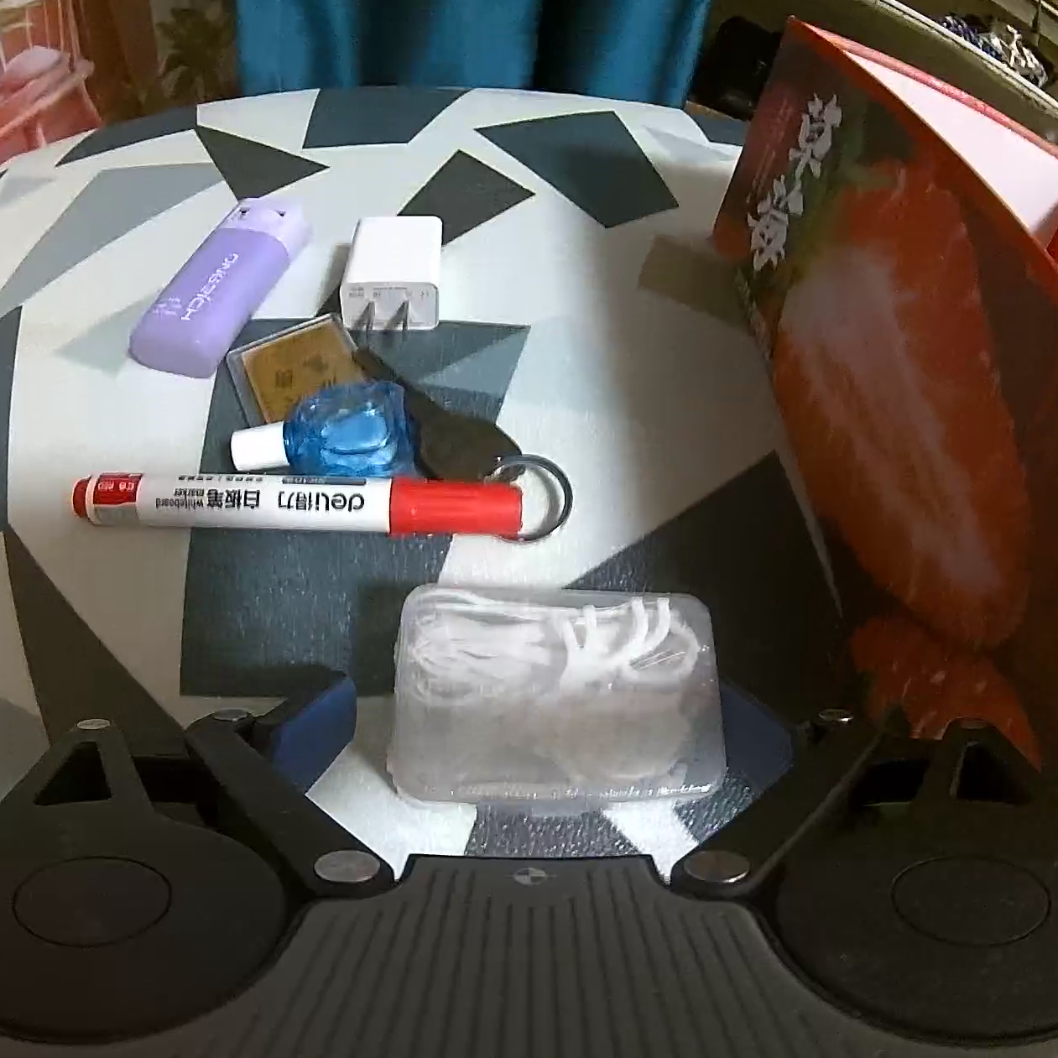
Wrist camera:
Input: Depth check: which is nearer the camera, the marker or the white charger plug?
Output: The marker
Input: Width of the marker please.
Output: 16 mm
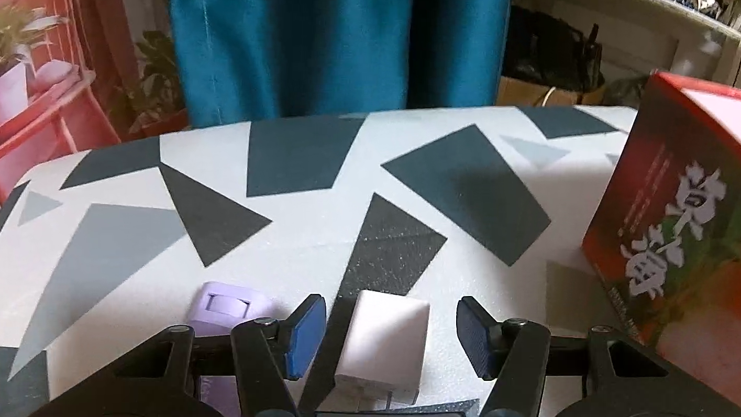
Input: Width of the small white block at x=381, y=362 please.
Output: 35 mm
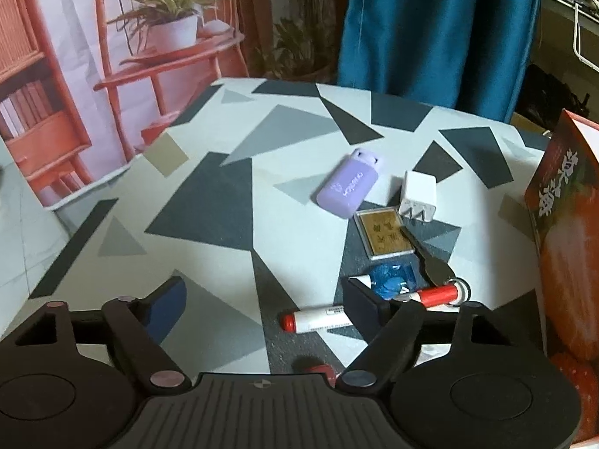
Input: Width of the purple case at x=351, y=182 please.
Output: 41 mm
